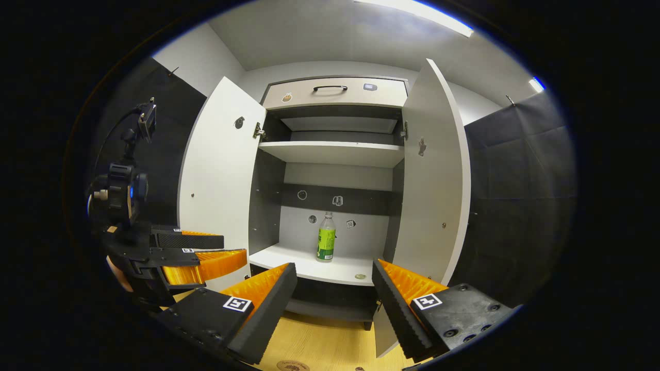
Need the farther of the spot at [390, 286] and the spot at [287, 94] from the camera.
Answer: The spot at [287, 94] is more distant.
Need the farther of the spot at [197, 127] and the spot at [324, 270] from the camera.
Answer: The spot at [324, 270] is more distant.
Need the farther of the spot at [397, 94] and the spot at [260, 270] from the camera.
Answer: The spot at [260, 270] is more distant.
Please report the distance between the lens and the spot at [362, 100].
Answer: I'd say 0.446 m.
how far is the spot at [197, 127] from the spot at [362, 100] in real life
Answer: Roughly 0.469 m in a straight line.
